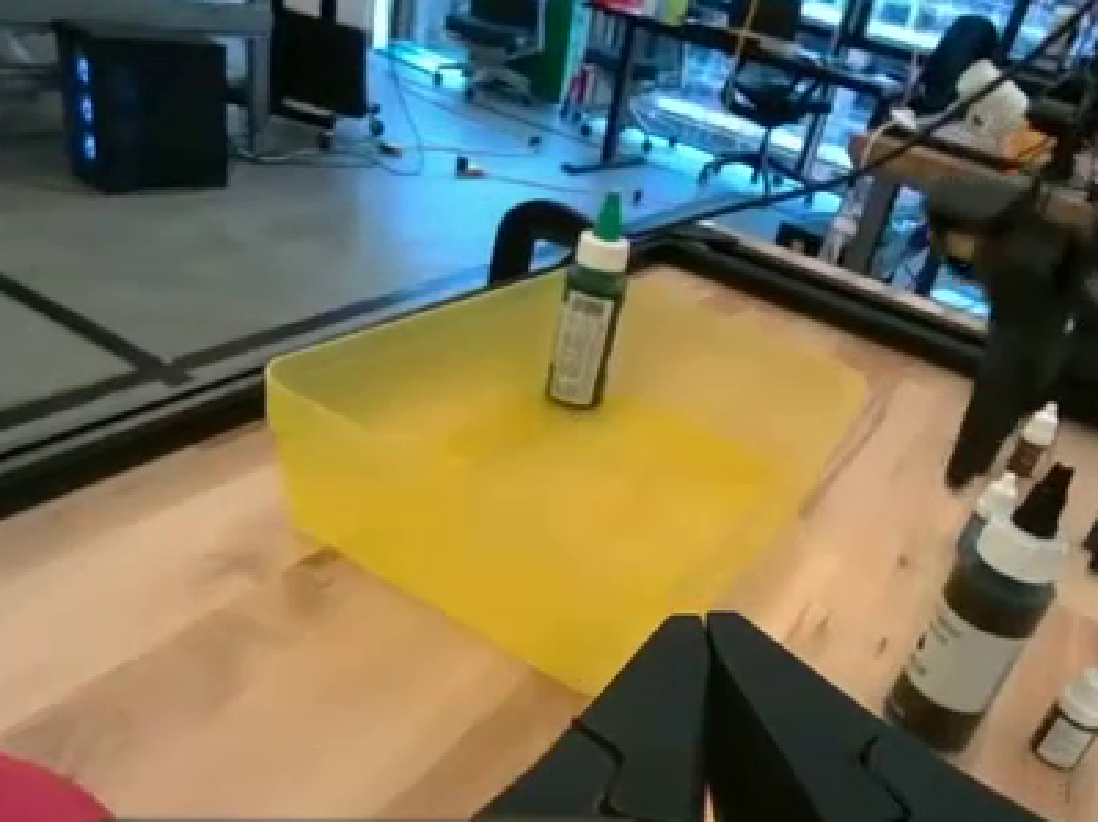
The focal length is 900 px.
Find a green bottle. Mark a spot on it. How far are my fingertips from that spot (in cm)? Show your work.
Where the fingertips would meet: at (710, 659), depth ≈ 11.0 cm
Green bottle: at (590, 309), depth ≈ 48.6 cm
Forward = object depth − fingertip depth = 48.6 − 11.0 = 37.6 cm
Right of the fingertips ≈ -3.0 cm
Down from the fingertips ≈ -12.5 cm
Distance = √(forward² + right² + down²) = √(37.6² + (-3.0)² + (-12.5)²) = 39.7 cm
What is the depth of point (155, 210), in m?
3.03
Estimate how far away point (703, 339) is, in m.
0.51
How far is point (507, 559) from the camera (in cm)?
31.6
